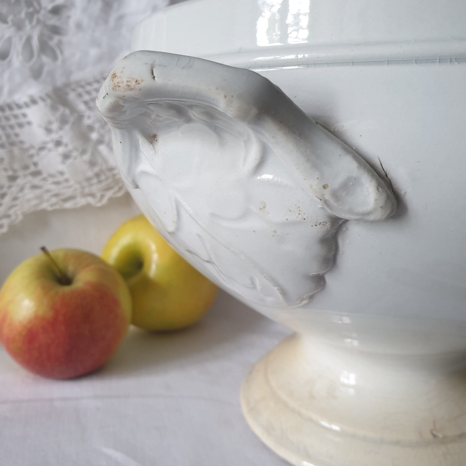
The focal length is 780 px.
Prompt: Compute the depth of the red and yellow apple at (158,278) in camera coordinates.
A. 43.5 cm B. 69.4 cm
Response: A.

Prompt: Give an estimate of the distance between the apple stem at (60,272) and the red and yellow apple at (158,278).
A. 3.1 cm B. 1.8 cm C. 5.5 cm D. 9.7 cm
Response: C.

